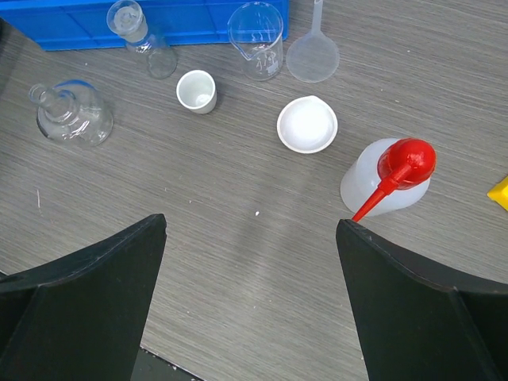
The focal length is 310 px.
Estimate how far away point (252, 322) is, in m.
0.34
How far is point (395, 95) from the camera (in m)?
0.36
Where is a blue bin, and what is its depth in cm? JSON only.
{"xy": [59, 24], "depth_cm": 37.1}
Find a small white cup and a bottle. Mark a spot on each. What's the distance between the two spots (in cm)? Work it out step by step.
Small white cup: at (196, 91), depth ≈ 36.4 cm
Bottle: at (389, 178), depth ≈ 20.4 cm
Gap across the image ≈ 19.0 cm
Depth gap = 36.4 − 20.4 = 16.0 cm
Distance = √(gap across the image² + depth gap²) = √(19.0² + 16.0²) = 24.8 cm
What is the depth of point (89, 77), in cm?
40.9
